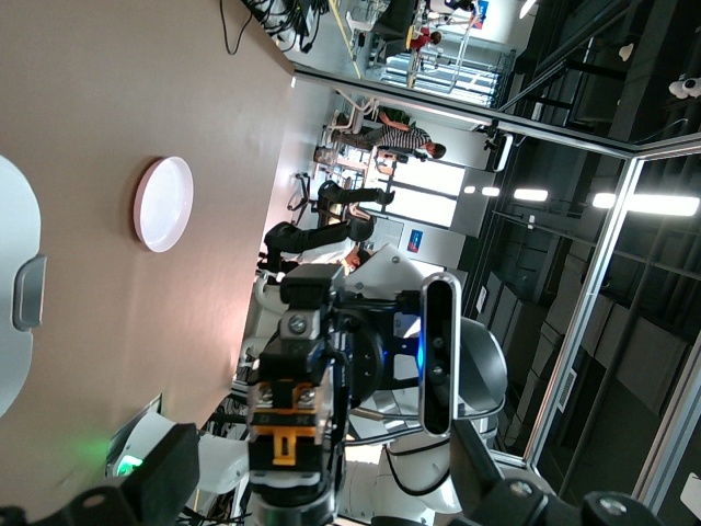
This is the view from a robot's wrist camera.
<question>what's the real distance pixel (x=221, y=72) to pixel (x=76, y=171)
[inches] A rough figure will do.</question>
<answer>They're about 19 inches apart.</answer>
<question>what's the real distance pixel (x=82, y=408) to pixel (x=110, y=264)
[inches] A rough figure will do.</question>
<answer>They're about 10 inches apart.</answer>
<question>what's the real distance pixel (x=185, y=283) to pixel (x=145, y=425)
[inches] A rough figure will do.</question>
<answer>They're about 13 inches apart.</answer>
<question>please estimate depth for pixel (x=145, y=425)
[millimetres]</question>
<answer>Roughly 922 millimetres from the viewpoint.</answer>
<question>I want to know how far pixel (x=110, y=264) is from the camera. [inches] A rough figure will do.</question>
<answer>It's 28 inches away.</answer>
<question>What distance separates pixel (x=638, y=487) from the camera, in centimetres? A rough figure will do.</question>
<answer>92 centimetres.</answer>
